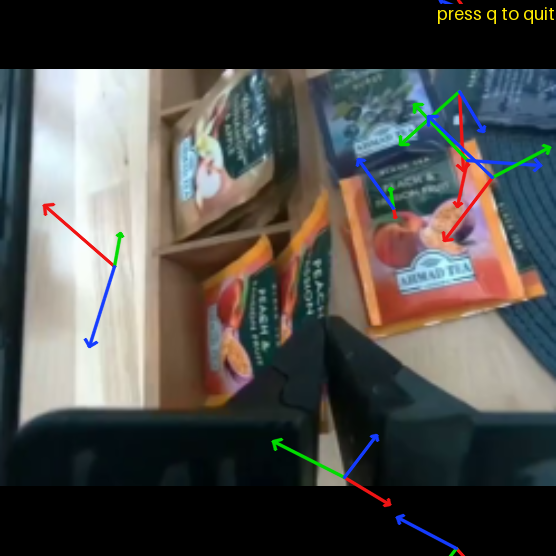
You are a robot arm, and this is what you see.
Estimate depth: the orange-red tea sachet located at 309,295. The depth is 13.0 centimeters.
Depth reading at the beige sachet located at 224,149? Approximately 16.3 centimeters.
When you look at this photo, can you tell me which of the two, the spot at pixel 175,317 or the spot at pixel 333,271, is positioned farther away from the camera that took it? The spot at pixel 333,271 is further away.
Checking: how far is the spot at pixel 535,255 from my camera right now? About 16.5 centimeters.
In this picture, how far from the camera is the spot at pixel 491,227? I'd estimate 16.3 centimeters.
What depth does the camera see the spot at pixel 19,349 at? Around 25.7 centimeters.
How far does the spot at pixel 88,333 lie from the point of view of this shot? Roughly 24.0 centimeters from the viewpoint.
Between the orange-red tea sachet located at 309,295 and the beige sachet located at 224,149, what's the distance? Roughly 7.7 centimeters.
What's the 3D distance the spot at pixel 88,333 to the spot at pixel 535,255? 25.1 centimeters
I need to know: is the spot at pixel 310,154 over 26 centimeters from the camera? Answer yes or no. No.
